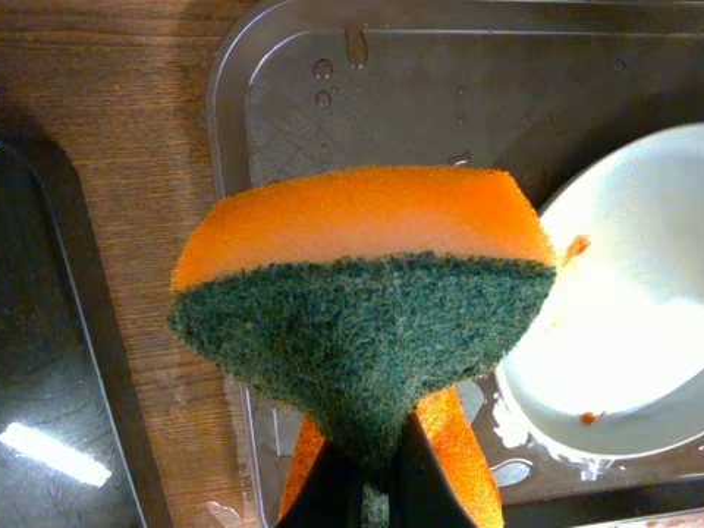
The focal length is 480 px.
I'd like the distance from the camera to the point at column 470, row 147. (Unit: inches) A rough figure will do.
Roughly 9 inches.
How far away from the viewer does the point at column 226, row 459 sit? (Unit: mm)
It's roughly 269 millimeters from the lens.
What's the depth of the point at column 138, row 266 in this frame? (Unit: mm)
The point at column 138, row 266 sits about 226 millimeters away.
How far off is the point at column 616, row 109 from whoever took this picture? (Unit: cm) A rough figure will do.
22 centimeters from the camera.
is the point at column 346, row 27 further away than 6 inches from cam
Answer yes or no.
yes
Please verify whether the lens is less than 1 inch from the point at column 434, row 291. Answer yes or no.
no
